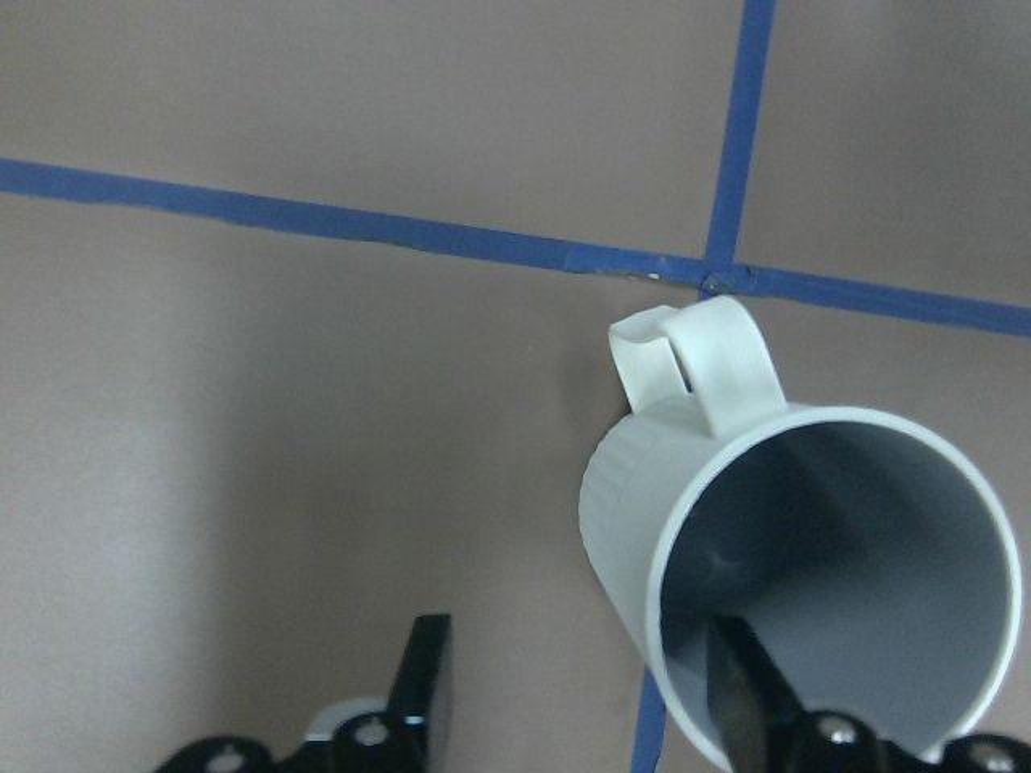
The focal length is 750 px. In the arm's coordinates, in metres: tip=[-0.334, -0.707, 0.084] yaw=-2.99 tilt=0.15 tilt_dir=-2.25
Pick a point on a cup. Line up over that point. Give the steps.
Cup: pixel (840, 527)
Going straight down, the gripper lands at: (533, 564)
Error right in the image ~ 0.084 m
Error up in the image ~ 0.016 m
Image right, in the arm's axes = (cos(yaw), sin(yaw)) = (cos(-2.99), sin(-2.99)) = (-0.989, -0.151)
Image up, in the arm's axes = (-sin(yaw), cos(yaw)) = (0.151, -0.989)
Move = error right * image right + error up * image up = 0.084 * (-0.989, -0.151) + 0.016 * (0.151, -0.989) = (-0.081, -0.029) m
New position = tip + move = (-0.334, -0.707) + (-0.081, -0.029) = (-0.415, -0.736) m
Distance to move = sqrt((-0.081)**2 + (-0.029)**2) = 0.086 m
Already lined up (within 0.02 m)? 0.086 >= 0.02, so no
